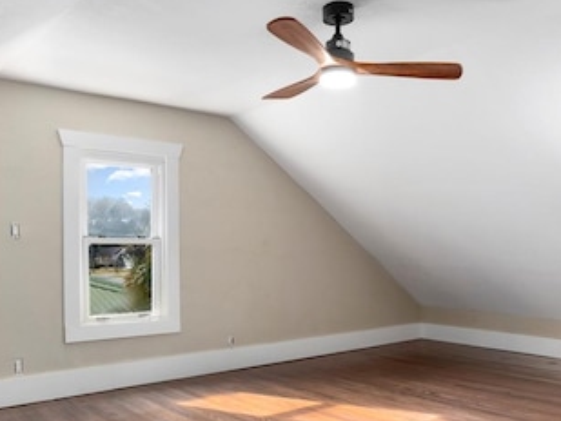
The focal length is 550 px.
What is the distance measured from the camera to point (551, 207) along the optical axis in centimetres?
474

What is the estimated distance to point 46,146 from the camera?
467cm

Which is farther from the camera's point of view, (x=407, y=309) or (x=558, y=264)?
(x=407, y=309)

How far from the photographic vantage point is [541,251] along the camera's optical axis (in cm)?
525

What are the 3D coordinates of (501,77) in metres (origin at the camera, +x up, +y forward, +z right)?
(0.88, 3.80, 1.49)

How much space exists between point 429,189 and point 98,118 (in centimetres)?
312

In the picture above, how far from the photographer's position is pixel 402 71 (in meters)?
3.09

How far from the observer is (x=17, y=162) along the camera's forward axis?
452 centimetres

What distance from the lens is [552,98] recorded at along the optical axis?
3.77 meters

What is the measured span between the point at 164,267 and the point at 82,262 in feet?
2.56

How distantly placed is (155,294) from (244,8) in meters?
2.96

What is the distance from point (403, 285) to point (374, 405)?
129 inches

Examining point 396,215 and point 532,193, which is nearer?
point 532,193

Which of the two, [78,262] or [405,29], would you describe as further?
[78,262]

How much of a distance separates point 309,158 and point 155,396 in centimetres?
282

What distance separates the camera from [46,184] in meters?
4.64

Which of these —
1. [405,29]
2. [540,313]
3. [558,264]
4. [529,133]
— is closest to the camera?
[405,29]

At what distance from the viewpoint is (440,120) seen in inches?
175

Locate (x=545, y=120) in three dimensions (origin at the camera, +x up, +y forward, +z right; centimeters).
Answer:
(62, 396, 187)

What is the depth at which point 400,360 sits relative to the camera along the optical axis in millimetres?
6164

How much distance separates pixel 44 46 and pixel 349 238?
422 cm

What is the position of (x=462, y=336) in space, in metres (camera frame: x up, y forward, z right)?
(-1.67, 7.13, 2.39)

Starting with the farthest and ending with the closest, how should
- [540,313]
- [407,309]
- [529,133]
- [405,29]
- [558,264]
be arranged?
[407,309], [540,313], [558,264], [529,133], [405,29]
